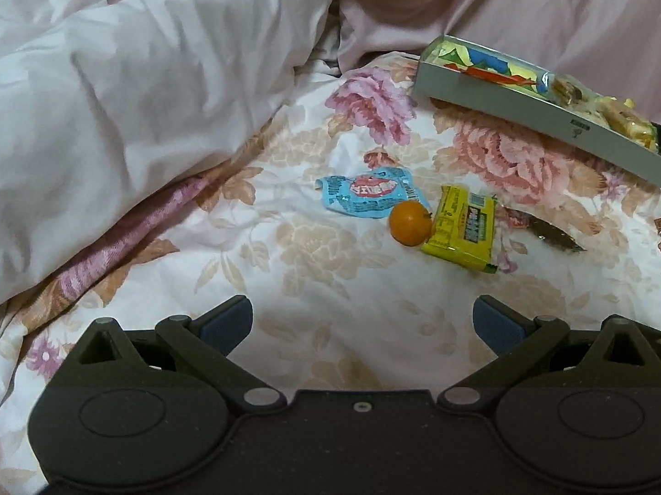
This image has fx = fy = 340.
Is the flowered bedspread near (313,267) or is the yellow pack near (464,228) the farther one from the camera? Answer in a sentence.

Of the flowered bedspread near (313,267) and the yellow pack near (464,228), the one sitting further away is the yellow pack.

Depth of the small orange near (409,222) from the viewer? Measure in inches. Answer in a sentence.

The range from the camera to the small orange near (409,222) is 10.2 in.

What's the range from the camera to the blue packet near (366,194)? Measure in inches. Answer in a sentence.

The blue packet near (366,194) has a depth from the camera of 11.5 in.

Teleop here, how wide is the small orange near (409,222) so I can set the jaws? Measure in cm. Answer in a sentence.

The width across the small orange near (409,222) works out to 3.7 cm.

